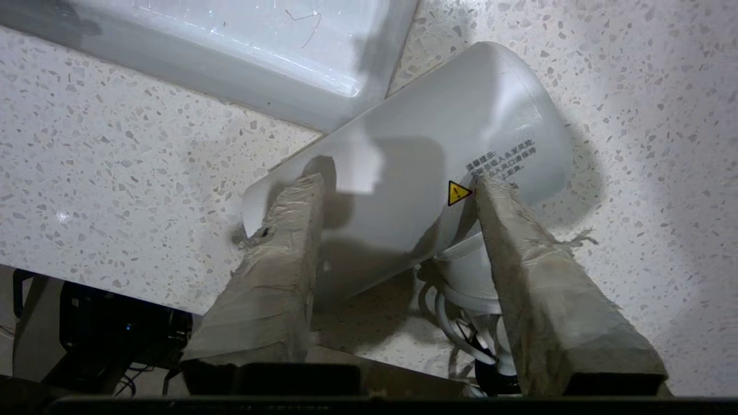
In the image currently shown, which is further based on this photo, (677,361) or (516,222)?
(677,361)

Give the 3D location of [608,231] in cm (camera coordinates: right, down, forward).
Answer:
(13.6, 1.2, 21.0)

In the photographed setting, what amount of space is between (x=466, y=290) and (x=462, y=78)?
9.2 cm

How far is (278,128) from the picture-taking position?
0.190 metres

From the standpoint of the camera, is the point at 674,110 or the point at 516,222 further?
the point at 674,110

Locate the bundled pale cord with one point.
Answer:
[448,327]

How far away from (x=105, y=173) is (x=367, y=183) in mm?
146

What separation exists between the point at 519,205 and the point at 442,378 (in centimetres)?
16.7

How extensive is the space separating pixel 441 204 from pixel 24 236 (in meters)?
0.225

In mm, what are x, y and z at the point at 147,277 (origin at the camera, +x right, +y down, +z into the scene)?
(-128, 39, 212)

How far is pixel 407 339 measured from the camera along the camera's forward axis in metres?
0.231

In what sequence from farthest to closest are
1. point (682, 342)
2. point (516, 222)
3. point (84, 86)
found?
point (682, 342)
point (84, 86)
point (516, 222)

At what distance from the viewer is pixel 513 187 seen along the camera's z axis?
139mm

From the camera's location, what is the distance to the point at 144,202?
198mm

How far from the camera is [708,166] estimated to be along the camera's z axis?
0.199 meters

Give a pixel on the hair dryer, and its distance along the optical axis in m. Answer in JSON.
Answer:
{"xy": [415, 172], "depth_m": 0.138}

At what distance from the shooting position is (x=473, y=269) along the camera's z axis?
16.5 centimetres

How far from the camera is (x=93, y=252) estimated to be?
206mm

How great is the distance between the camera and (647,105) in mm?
188
